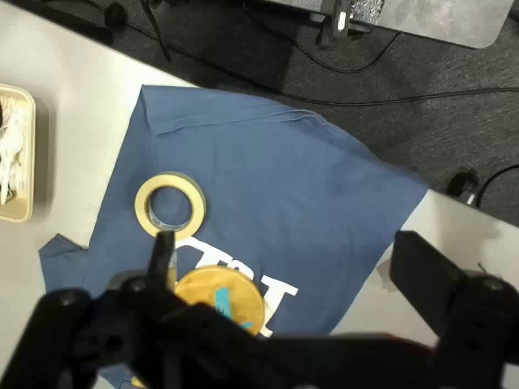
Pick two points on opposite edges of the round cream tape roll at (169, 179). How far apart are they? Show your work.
Real span ≈ 11.5 cm
Edges: (135, 199), (204, 210)
Span in the image = √((204 - 135)² + (210 - 199)²) = 70 px
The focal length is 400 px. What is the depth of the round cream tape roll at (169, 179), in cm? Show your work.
Distance from the camera = focal length · real span / span in the image = 400 · 11.5 / 70 = 65.7 cm
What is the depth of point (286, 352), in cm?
8.3
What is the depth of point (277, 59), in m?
1.302
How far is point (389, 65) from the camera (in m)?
1.245
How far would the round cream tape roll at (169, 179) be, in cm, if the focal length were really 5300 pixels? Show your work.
Distance from the camera = focal length · real span / span in the image = 5300 · 11.5 / 70 = 870.7 cm
